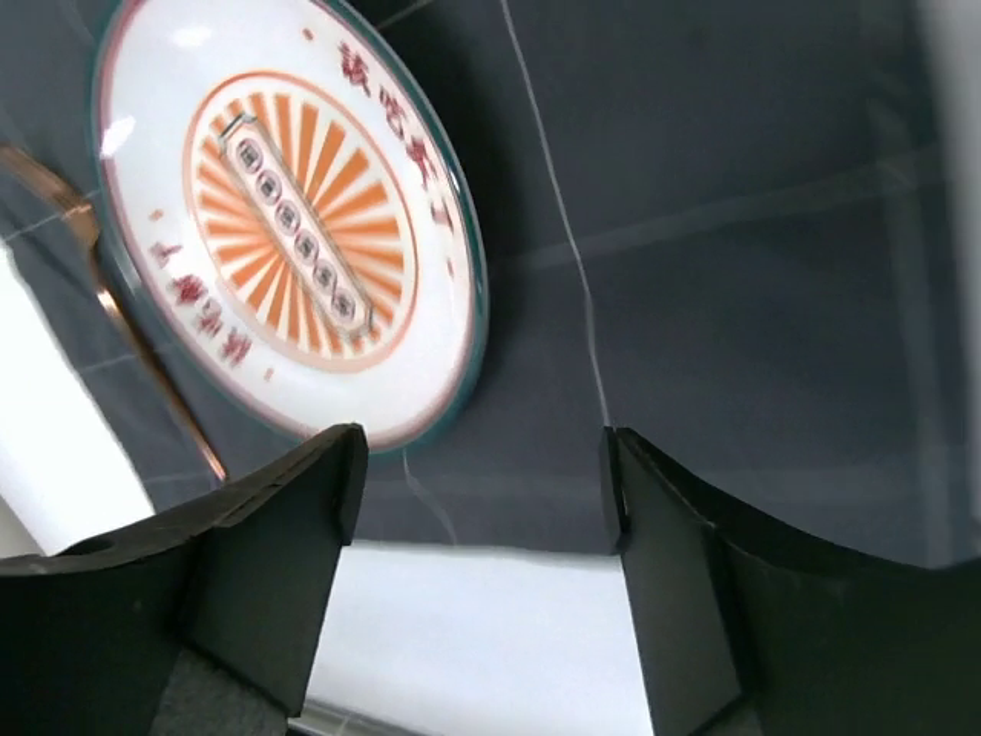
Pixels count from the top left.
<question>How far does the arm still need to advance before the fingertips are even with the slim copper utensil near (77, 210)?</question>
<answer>About 0.179 m, forward only.</answer>
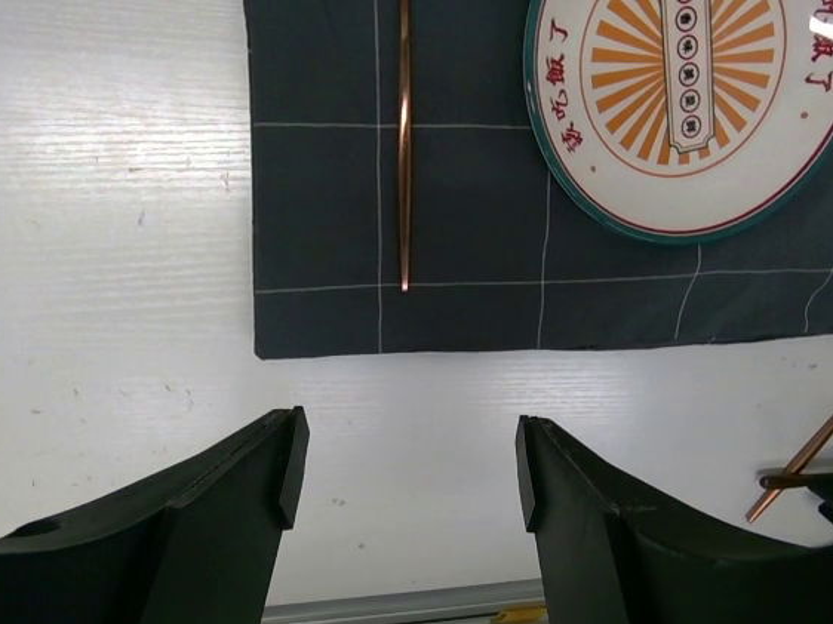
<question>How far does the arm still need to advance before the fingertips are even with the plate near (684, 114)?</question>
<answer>About 0.242 m, forward only.</answer>
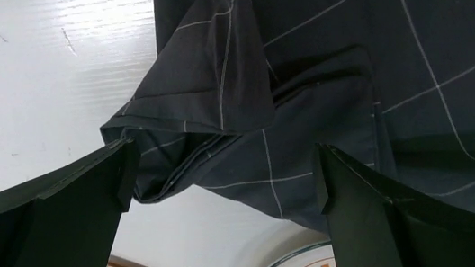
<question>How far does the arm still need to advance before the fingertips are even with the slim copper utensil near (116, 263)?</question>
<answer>About 0.016 m, forward only.</answer>
